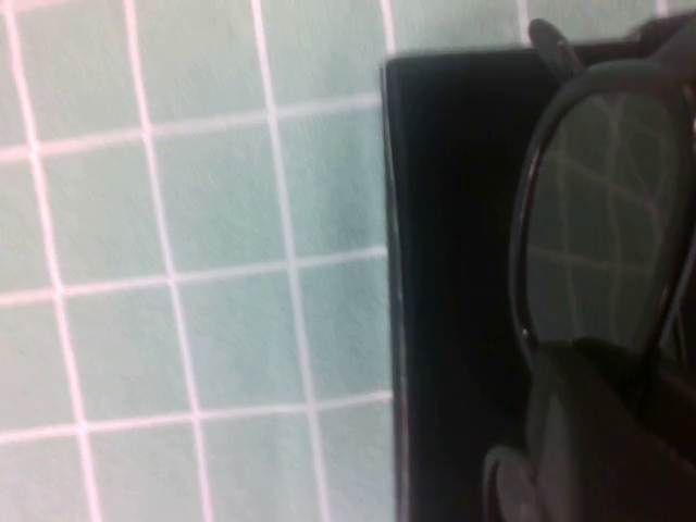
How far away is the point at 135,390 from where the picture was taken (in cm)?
23.7

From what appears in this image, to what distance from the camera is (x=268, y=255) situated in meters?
0.230

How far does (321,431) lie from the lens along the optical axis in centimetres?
23.4

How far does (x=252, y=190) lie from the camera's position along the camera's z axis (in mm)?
229

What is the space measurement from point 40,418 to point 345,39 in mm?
172

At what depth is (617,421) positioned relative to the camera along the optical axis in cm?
8.9

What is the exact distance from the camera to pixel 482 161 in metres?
0.210

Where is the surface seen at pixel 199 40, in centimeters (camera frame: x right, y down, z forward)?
(-5.0, -8.0, 22.6)

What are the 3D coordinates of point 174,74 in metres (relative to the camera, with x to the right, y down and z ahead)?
(-0.059, -0.069, 0.228)

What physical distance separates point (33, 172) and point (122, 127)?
0.036 m

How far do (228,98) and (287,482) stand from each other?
0.136 meters

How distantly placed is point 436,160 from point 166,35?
0.102m

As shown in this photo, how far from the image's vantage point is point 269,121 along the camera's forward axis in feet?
0.744

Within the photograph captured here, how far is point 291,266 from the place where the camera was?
0.230 meters

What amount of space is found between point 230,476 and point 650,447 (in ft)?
0.593

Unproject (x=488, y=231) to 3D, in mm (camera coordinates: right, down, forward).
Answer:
(46, -14, 211)

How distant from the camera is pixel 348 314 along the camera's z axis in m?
0.230

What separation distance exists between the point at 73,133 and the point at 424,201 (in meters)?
0.124
